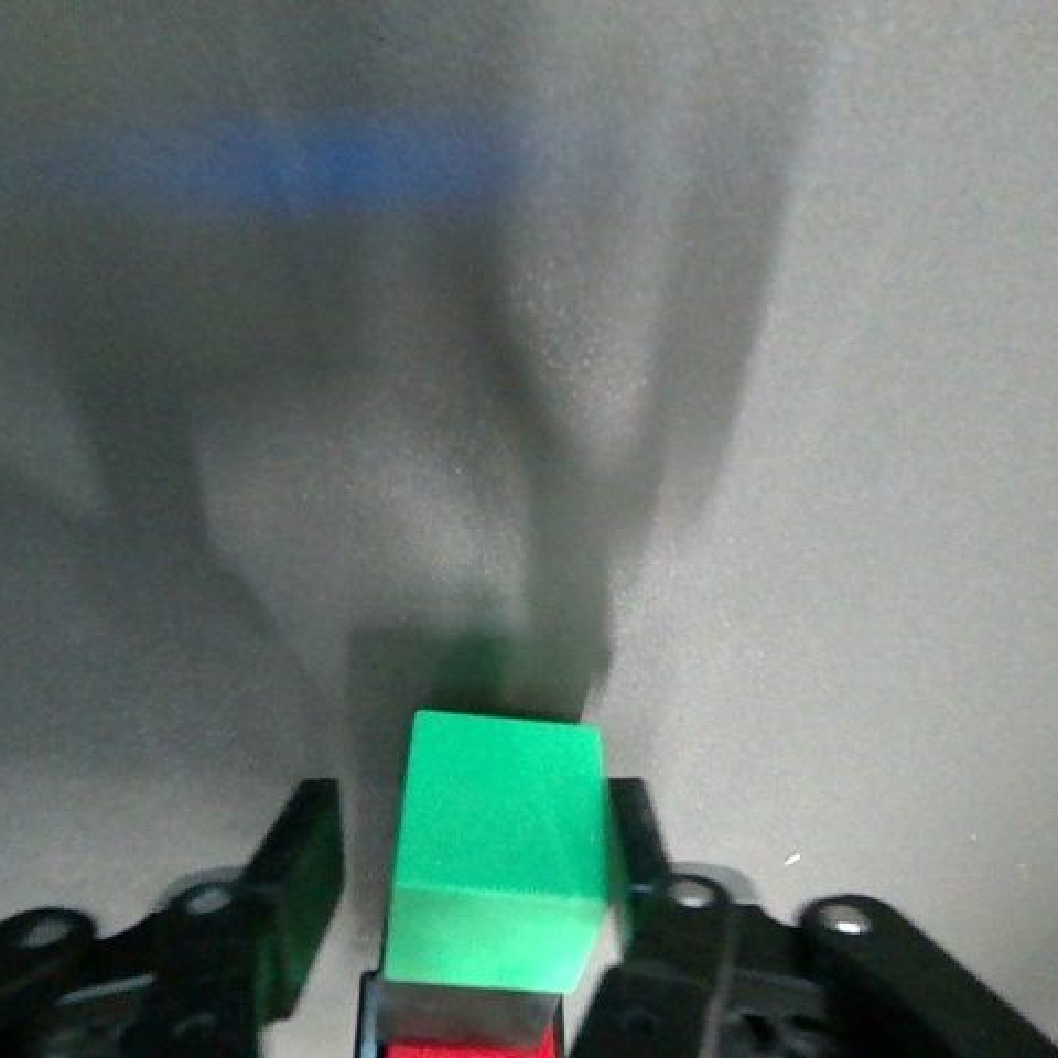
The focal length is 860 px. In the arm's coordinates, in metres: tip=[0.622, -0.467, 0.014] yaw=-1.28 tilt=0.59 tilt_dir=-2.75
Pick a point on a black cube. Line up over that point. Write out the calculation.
Black cube: pixel (468, 1012)
Spot straight below the gripper: (473, 861)
Error right in the image ~ -0.003 m
Error up in the image ~ -0.010 m
Image right, in the arm's axes = (cos(yaw), sin(yaw)) = (cos(-1.28), sin(-1.28)) = (0.287, -0.958)
Image up, in the arm's axes = (-sin(yaw), cos(yaw)) = (0.958, 0.287)
Move = error right * image right + error up * image up = -0.003 * (0.287, -0.958) + (-0.010) * (0.958, 0.287) = (-0.010, 0.000) m
Target = tip + move = (0.622, -0.467) + (-0.010, 0.000) = (0.612, -0.467) m
Distance to move = sqrt((-0.010)**2 + 0.000**2) = 0.010 m
Lined up before the move (within 0.02 m)? 0.010 < 0.02, so yes
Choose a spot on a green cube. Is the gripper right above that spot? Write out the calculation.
Green cube: pixel (501, 838)
Spot straight below the gripper: (473, 861)
Error right in the image ~ 0.005 m
Error up in the image ~ 0.029 m
Image right, in the arm's axes = (cos(yaw), sin(yaw)) = (cos(-1.28), sin(-1.28)) = (0.287, -0.958)
Image up, in the arm's axes = (-sin(yaw), cos(yaw)) = (0.958, 0.287)
Move = error right * image right + error up * image up = 0.005 * (0.287, -0.958) + 0.029 * (0.958, 0.287) = (0.029, 0.004) m
Target = tip + move = (0.622, -0.467) + (0.029, 0.004) = (0.651, -0.463) m
Distance to move = sqrt(0.029**2 + 0.004**2) = 0.029 m
Lined up (within 0.02 m)? 0.029 >= 0.02, so no
